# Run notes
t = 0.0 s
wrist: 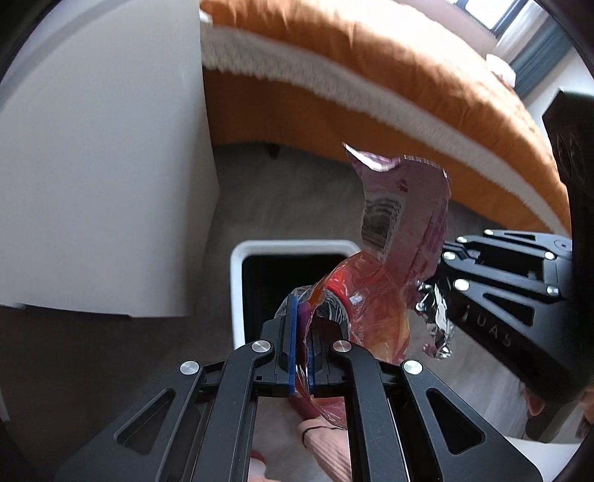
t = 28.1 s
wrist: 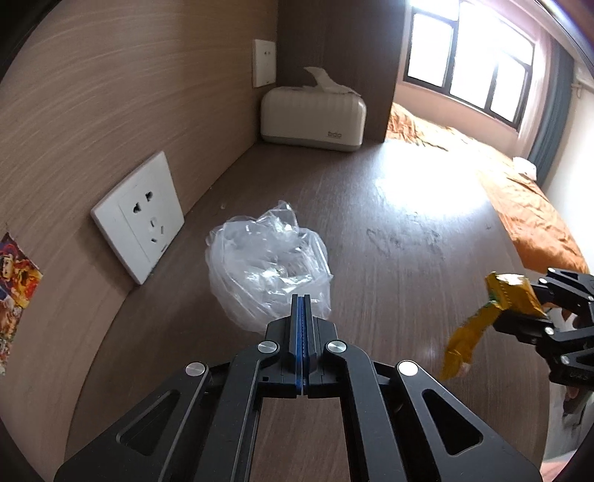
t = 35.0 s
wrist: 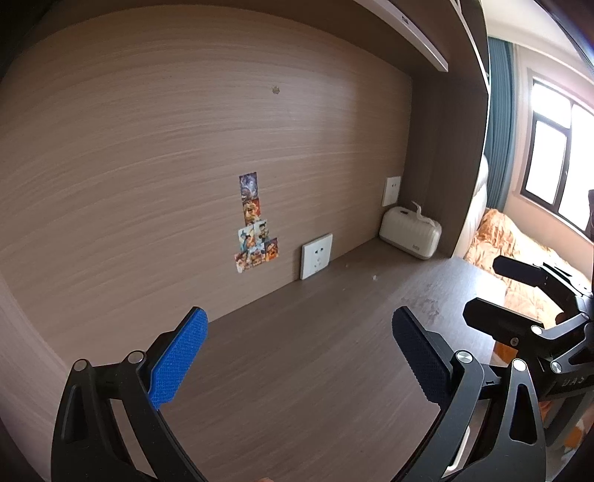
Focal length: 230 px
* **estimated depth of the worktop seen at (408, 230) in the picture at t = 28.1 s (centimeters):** 22.9
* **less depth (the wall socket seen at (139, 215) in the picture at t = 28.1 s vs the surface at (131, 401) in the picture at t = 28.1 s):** surface at (131, 401) in the picture at t = 28.1 s
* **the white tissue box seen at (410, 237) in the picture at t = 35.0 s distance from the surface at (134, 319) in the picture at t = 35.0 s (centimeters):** 65.0
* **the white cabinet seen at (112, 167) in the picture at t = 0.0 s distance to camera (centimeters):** 13.1
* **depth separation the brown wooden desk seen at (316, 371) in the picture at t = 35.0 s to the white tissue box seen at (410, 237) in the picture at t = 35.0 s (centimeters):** 26.1
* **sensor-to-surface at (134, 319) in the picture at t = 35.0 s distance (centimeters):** 27.2
